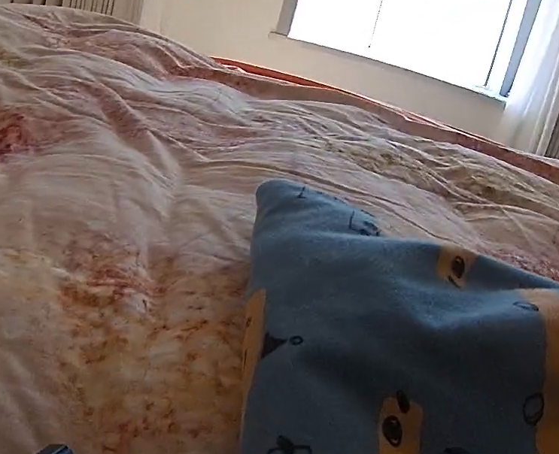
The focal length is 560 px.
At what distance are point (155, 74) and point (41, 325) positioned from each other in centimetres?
47.6

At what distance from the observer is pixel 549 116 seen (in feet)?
8.677

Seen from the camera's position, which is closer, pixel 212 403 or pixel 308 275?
pixel 212 403

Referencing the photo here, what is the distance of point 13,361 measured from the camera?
0.491 ft

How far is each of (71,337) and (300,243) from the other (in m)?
0.085

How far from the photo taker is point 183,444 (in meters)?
0.140

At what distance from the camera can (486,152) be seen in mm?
672

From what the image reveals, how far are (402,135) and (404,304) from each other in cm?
49.7

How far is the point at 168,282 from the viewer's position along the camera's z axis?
0.220m

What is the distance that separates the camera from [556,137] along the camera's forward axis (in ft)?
8.820

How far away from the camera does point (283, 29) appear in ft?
8.871

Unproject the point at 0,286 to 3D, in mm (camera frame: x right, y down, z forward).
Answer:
(-97, 18, 176)

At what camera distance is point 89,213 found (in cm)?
24.3

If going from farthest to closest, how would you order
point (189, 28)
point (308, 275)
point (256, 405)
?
point (189, 28) → point (308, 275) → point (256, 405)

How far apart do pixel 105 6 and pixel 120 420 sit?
2697mm

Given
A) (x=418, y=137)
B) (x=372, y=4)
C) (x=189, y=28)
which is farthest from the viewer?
(x=372, y=4)

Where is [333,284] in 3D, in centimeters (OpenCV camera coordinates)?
(1.7, 1.8, 17.9)

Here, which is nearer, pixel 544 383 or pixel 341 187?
pixel 544 383

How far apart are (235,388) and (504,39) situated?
3.736 m

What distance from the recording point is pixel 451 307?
172 mm

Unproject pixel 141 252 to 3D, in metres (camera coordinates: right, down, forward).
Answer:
(-0.059, 0.010, 0.233)

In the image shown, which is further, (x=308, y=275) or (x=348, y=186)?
(x=348, y=186)

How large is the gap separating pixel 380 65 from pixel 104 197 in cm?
273.6
